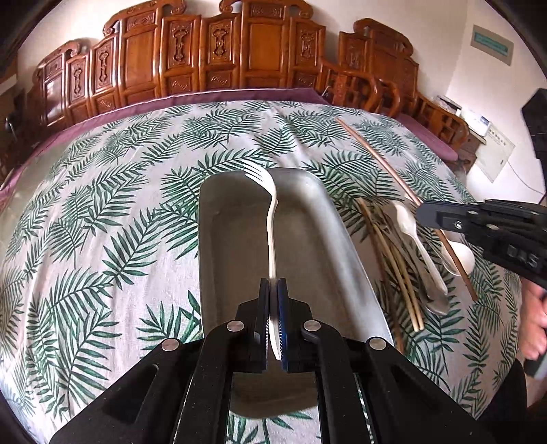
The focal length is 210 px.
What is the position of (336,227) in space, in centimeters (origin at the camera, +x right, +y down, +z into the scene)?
(5.8, -0.5, 18.6)

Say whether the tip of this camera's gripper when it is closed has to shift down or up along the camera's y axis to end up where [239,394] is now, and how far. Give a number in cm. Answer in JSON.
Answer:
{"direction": "down", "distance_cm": 9.2}

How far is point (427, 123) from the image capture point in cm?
104.9

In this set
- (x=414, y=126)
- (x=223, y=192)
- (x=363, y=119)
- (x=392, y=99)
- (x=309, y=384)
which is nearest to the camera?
(x=309, y=384)

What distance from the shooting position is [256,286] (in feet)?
0.623

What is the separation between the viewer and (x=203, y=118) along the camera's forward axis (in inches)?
16.14

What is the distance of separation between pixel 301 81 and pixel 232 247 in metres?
1.198

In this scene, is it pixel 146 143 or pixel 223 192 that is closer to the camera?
pixel 223 192

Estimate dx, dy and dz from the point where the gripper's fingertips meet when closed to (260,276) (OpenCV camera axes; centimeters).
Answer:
(-1.2, 0.7, 6.7)

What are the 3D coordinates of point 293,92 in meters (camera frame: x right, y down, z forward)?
(0.109, -0.741, 0.933)

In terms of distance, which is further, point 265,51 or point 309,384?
point 265,51

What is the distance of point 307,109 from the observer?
19.41 inches

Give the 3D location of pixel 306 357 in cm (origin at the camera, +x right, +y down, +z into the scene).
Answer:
(1.2, 4.6, 6.7)

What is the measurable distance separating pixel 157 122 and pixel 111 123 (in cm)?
19.4

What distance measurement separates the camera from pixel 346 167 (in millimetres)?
334

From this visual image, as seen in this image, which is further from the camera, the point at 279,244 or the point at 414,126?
the point at 414,126

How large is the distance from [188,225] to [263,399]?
193mm

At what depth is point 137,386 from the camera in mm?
45

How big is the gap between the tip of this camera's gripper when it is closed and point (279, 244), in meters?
0.092

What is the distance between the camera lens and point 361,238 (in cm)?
24.1

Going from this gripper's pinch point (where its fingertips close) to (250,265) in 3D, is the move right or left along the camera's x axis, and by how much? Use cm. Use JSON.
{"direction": "left", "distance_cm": 2.2}

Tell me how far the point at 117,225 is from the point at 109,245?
0.030 m

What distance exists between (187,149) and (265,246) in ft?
0.769

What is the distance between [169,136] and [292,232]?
321 mm

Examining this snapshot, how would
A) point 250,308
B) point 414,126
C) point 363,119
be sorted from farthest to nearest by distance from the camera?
point 414,126 > point 363,119 > point 250,308

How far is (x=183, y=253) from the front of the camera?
204mm

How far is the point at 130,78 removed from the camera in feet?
2.387
